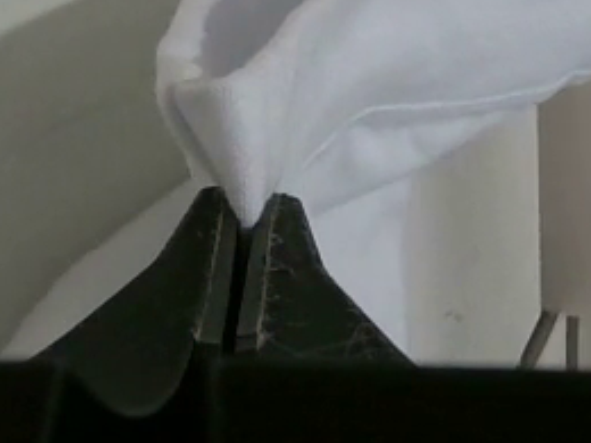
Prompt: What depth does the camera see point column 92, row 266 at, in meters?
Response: 0.273 m

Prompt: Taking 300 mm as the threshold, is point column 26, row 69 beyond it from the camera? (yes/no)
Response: no

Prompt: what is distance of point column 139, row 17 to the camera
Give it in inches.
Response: 10.8 in

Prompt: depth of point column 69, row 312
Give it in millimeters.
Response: 257 mm

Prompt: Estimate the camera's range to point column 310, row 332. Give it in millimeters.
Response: 88 mm

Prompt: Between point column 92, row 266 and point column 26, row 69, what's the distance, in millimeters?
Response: 67 mm

